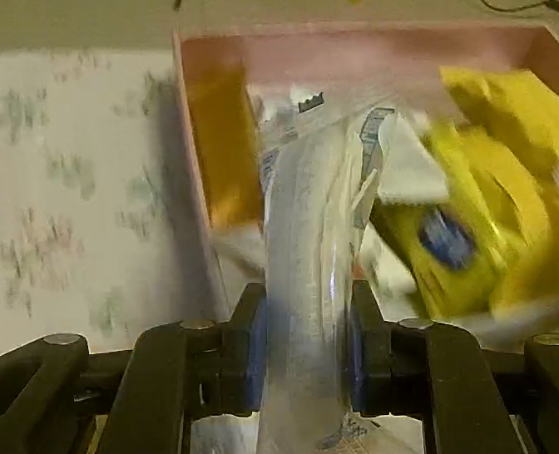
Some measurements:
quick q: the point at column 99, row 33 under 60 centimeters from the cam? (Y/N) N
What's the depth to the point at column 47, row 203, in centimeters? around 31.4 centimeters
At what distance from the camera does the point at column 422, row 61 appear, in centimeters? around 38.5 centimeters
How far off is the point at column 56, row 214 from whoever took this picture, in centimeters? around 31.1 centimeters
